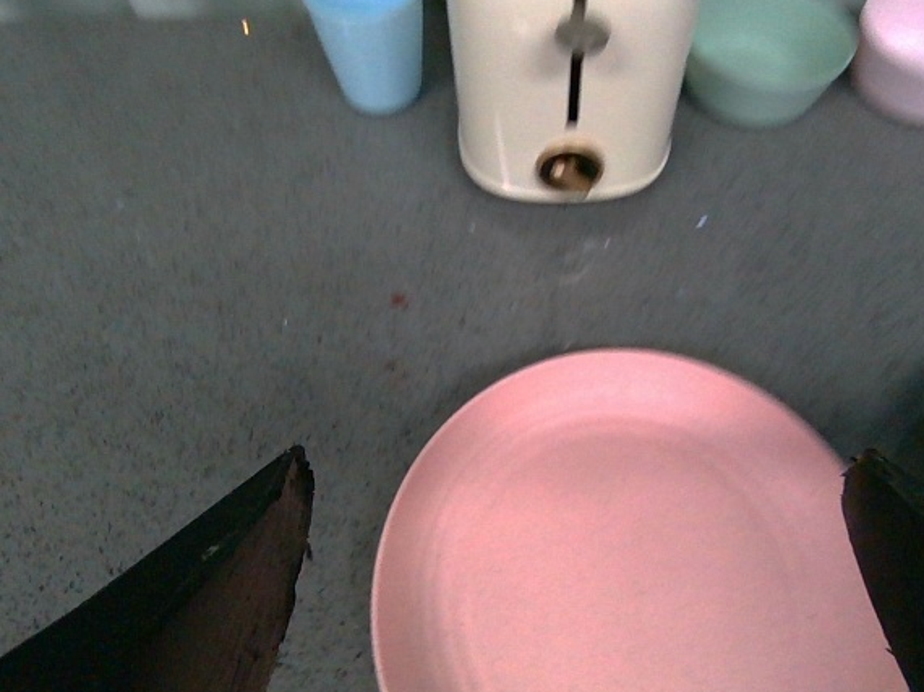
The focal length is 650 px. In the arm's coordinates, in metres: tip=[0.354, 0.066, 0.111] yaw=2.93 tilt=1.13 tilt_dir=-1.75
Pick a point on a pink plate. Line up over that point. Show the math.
Pink plate: at (613, 538)
Spot straight below the gripper: (557, 670)
Error right in the image ~ 0.028 m
Error up in the image ~ 0.057 m
Image right, in the arm's axes = (cos(yaw), sin(yaw)) = (cos(2.93), sin(2.93)) = (-0.978, 0.210)
Image up, in the arm's axes = (-sin(yaw), cos(yaw)) = (-0.210, -0.978)
Move = error right * image right + error up * image up = 0.028 * (-0.978, 0.210) + 0.057 * (-0.210, -0.978) = (-0.039, -0.050) m
New position = tip + move = (0.354, 0.066) + (-0.039, -0.050) = (0.315, 0.016) m
Length of the move = sqrt((-0.039)**2 + (-0.050)**2) = 0.063 m
Already lined up (within 0.02 m)? 0.063 >= 0.02, so no
